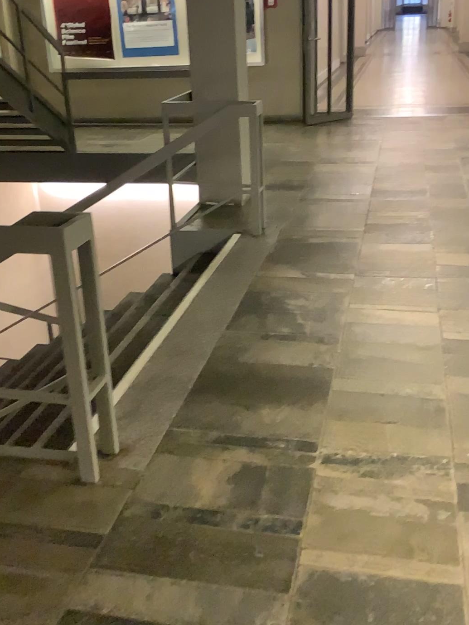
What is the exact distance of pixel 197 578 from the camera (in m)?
2.06

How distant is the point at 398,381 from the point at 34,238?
1637 mm

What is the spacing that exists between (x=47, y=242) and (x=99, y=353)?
436mm

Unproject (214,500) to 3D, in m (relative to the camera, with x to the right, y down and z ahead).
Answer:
(-0.07, 0.61, 2.39)

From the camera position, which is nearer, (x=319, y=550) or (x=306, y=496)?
(x=319, y=550)

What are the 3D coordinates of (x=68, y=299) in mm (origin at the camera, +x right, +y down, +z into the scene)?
(-540, -42, 2357)

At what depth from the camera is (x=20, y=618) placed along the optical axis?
194 cm

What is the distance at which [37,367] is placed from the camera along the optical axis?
14.0 feet

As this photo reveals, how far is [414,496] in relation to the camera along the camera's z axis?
2.36 metres

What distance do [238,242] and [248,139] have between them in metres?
0.69

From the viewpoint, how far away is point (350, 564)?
208cm

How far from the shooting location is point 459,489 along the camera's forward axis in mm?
2379

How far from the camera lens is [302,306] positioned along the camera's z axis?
3886 mm

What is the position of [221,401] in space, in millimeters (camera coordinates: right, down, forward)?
(-54, 365, 2991)

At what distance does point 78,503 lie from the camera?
2.39 metres

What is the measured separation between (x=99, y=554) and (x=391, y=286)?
8.11 ft

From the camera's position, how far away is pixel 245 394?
3.03 meters

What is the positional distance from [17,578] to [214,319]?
1911 millimetres

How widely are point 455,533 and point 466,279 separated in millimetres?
2223
